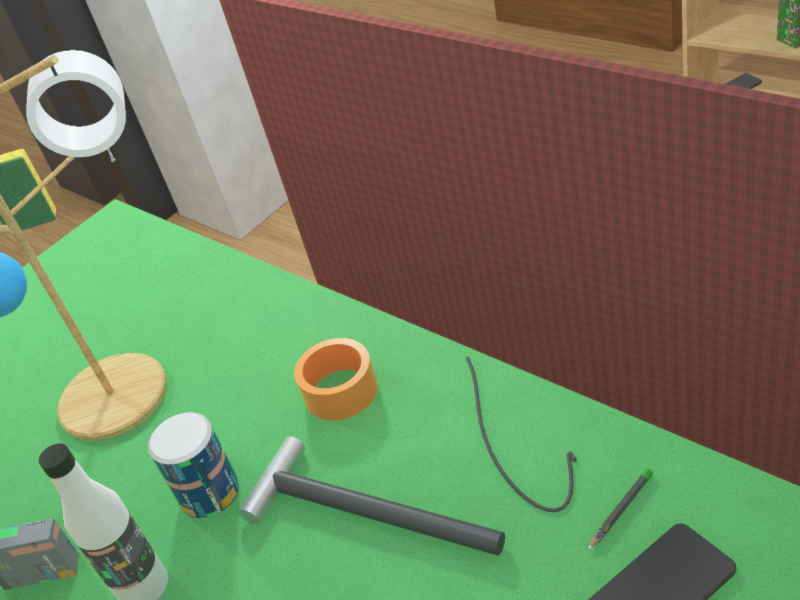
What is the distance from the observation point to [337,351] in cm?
127.5

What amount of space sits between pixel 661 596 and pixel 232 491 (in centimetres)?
49.5

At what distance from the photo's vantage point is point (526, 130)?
4.863 ft

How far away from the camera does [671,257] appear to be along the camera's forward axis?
1456 mm

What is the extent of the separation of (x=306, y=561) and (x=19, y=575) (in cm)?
33.2

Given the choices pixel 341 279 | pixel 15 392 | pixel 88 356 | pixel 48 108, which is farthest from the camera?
pixel 48 108

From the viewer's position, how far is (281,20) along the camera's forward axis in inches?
66.79

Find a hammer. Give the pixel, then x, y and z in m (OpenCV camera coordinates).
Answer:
(359, 504), at (-0.045, 0.227, 1.103)

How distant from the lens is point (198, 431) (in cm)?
111.4

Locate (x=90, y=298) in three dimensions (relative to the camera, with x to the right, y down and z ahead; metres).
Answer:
(-0.474, -0.002, 1.525)

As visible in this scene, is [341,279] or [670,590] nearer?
[670,590]

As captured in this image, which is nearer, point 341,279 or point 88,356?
point 88,356

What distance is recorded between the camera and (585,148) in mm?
1428

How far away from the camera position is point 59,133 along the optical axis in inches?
39.72

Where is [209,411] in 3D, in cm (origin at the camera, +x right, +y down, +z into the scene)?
(-24.7, 14.5, 129.2)

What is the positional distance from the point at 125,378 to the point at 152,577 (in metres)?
0.35

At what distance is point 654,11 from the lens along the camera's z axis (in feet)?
10.01

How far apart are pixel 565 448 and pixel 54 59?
2.217 ft
